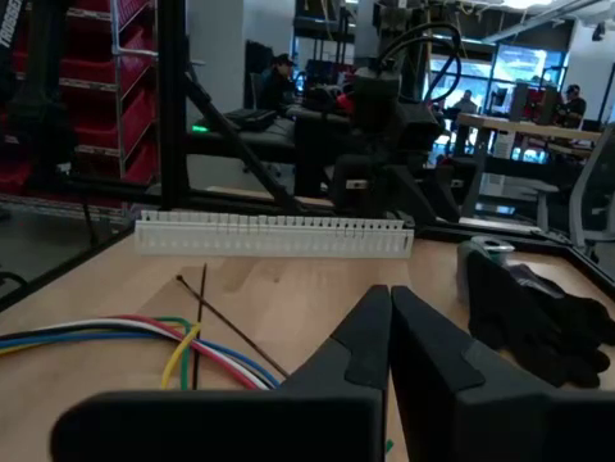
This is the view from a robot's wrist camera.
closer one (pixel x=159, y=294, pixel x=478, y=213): pixel x=159, y=294
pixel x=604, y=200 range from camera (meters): 2.09
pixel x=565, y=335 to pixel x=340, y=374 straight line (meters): 0.48
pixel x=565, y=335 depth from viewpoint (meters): 0.44
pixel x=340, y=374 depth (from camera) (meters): 0.06
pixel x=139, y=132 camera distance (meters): 2.47
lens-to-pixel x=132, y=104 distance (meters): 2.37
